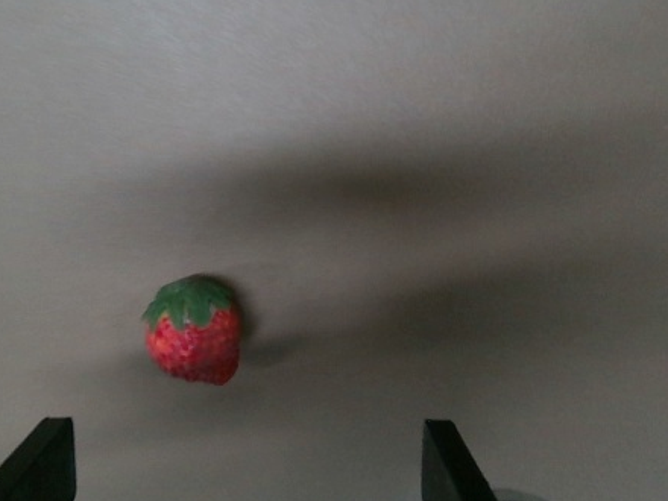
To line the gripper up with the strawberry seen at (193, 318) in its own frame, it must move 1 inch up.
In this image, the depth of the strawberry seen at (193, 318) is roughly 8 inches.
